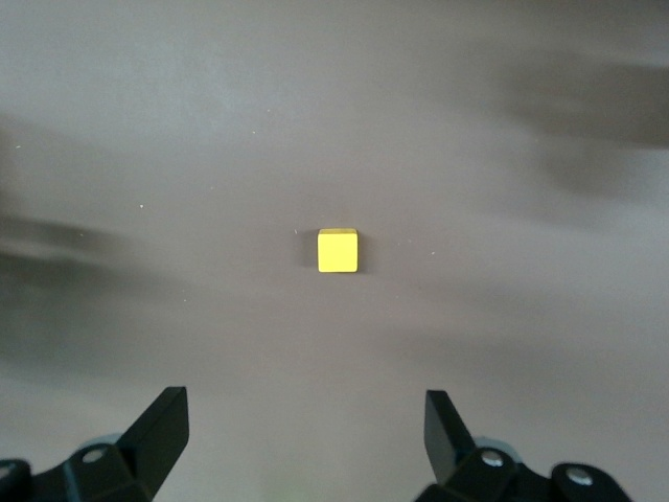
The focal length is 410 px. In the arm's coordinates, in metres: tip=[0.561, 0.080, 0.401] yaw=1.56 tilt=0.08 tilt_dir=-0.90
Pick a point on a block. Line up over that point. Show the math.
Block: pixel (338, 251)
Where the gripper would land: (343, 252)
Error right in the picture ≈ -0.007 m
Error up in the picture ≈ 0.002 m
Picture right, in the arm's axes = (cos(yaw), sin(yaw)) = (cos(1.56), sin(1.56)) = (0.011, 1.000)
Picture up, in the arm's axes = (-sin(yaw), cos(yaw)) = (-1.000, 0.011)
Move = error right · picture right + error up · picture up = -0.007 · (0.011, 1.000) + 0.002 · (-1.000, 0.011) = (-0.002, -0.007) m
New position = tip + move = (0.561, 0.080) + (-0.002, -0.007) = (0.559, 0.073) m
Length of the move = √((-0.002)² + (-0.007)²) = 0.007 m
Lined up already (within 0.02 m)? 0.007 < 0.02, so yes
